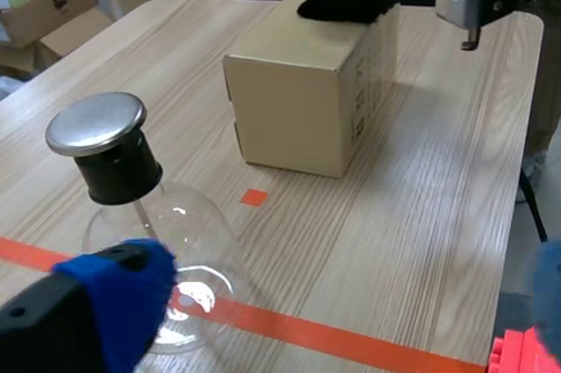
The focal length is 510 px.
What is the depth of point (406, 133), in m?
0.477
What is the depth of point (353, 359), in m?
0.313
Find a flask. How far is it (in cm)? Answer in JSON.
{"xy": [98, 131], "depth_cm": 23.7}
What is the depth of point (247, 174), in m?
0.455
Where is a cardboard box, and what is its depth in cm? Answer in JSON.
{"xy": [310, 82], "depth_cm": 38.0}
